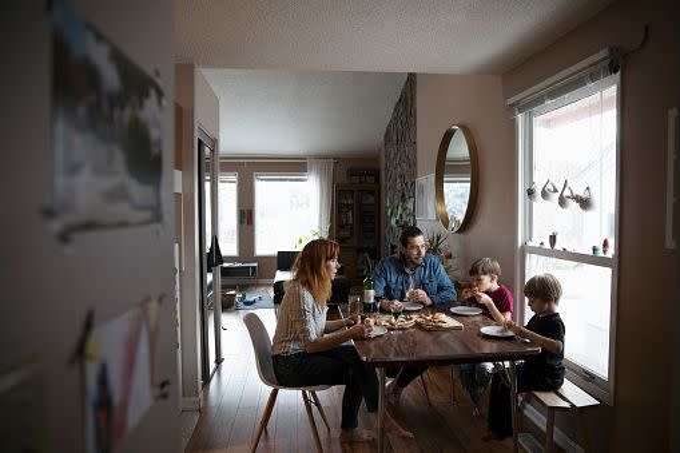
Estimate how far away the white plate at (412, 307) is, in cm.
263.4
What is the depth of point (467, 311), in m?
2.489
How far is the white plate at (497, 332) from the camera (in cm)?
202.5
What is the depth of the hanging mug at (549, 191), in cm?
250.1
